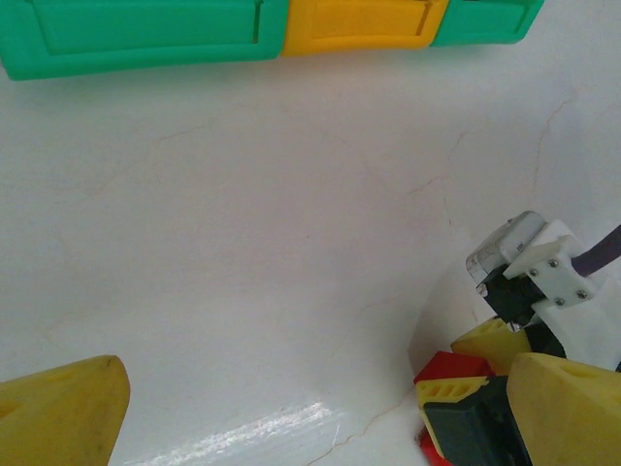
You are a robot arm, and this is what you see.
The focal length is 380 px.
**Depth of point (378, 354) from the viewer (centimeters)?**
It's about 24.2 centimeters away.

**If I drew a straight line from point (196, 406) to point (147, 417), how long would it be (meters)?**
I'd say 0.022 meters.

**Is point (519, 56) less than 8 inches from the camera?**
nope

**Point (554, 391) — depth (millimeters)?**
Approximately 77 millimeters.

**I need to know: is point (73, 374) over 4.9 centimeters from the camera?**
yep

